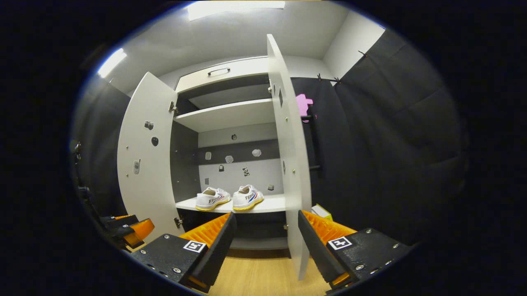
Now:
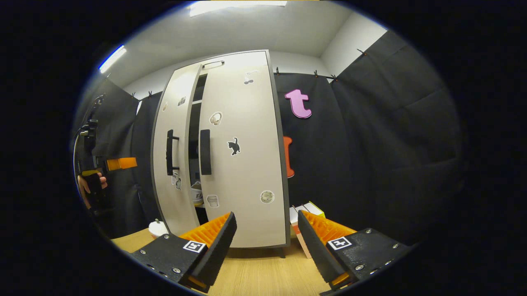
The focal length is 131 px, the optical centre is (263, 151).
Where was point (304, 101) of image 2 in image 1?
[308, 105]
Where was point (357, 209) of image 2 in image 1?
[363, 211]
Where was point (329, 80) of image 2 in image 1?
[333, 83]
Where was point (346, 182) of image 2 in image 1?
[352, 185]
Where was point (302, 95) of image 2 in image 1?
[307, 99]
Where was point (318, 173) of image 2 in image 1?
[324, 176]
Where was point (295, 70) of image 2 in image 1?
[298, 74]
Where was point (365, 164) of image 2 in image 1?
[370, 166]
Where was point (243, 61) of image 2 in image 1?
[247, 67]
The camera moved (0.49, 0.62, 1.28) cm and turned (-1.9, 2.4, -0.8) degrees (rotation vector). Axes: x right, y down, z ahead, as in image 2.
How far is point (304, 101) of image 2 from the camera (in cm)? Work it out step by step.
Same point in image 1: (308, 105)
Lens distortion: too large to triangulate
Depth ≈ 95.4 cm
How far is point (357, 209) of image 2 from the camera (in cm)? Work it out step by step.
Same point in image 1: (363, 211)
Lens distortion: too large to triangulate
Depth ≈ 71.9 cm
